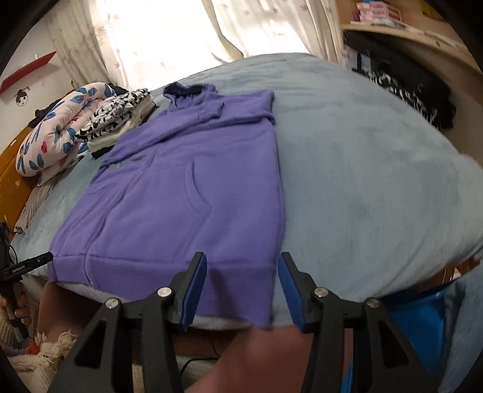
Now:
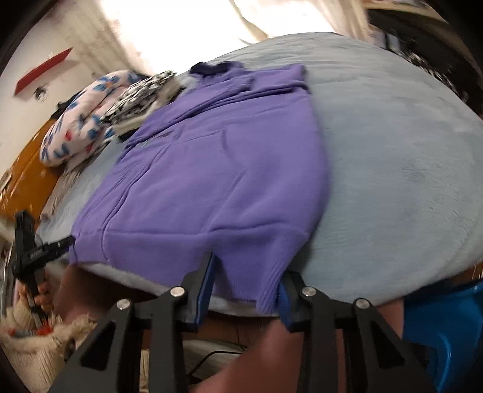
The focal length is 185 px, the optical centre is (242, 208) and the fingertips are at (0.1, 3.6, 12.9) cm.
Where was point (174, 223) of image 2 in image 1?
[152, 253]
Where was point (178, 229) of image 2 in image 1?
[156, 258]
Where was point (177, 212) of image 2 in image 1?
[154, 242]
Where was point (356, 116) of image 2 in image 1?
[316, 150]
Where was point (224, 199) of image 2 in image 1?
[194, 233]
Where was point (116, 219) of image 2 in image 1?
[98, 245]
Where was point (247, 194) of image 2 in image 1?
[214, 232]
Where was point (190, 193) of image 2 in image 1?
[162, 227]
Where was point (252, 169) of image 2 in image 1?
[215, 207]
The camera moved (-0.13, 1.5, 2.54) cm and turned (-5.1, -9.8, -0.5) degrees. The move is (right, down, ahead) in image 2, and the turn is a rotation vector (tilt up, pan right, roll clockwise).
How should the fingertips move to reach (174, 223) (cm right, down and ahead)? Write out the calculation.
In image 1: (152, 253)
Lens distortion: too large to triangulate
Depth by eye ≈ 14.4 cm
Right of the camera ≈ -5.6 cm
Down from the camera ≈ 1.3 cm
From the fingertips = (right, down, depth) - fingertips = (-5.6, 1.3, 14.4) - (0.1, 3.6, 12.9) = (-5.7, -2.3, 1.5) cm
Would the fingertips close on that exact spot? no
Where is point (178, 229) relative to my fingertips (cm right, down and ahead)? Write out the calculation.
In image 1: (156, 258)
Lens distortion: too large to triangulate
Depth by eye ≈ 13.8 cm
Right of the camera ≈ -4.9 cm
Down from the camera ≈ 1.7 cm
From the fingertips = (right, down, depth) - fingertips = (-4.9, 1.7, 13.8) - (0.1, 3.6, 12.9) = (-5.0, -1.9, 0.9) cm
Would the fingertips close on that exact spot? no
